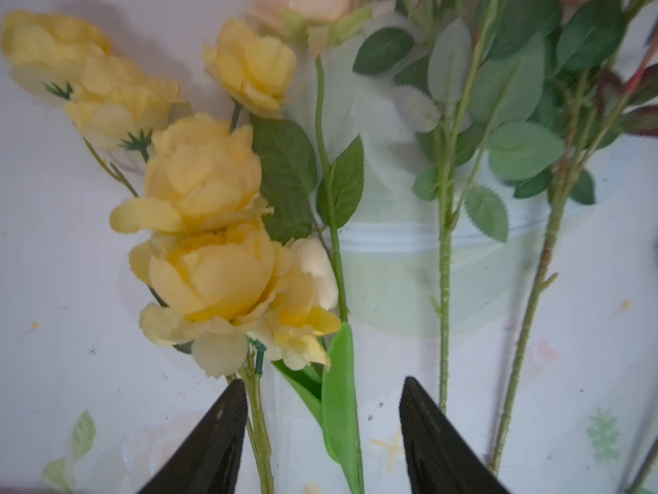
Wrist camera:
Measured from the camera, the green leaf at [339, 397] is 17 centimetres away.
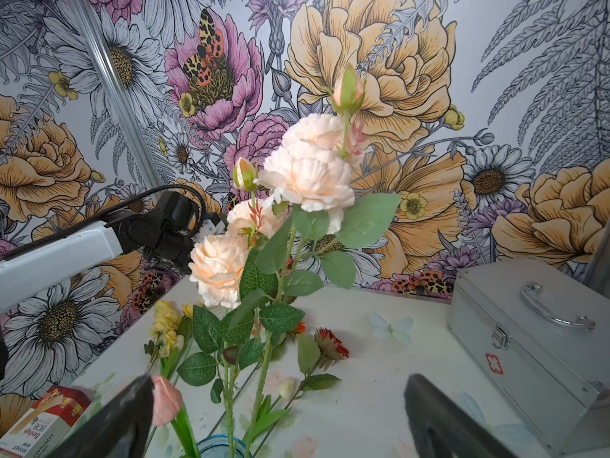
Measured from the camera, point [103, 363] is 63 centimetres away.
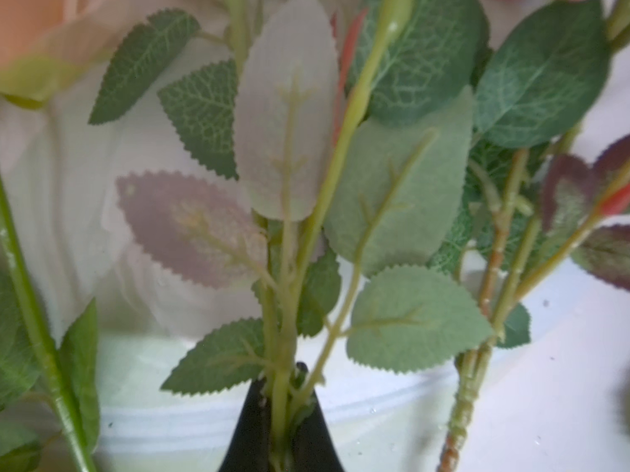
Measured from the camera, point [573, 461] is 14 centimetres away.
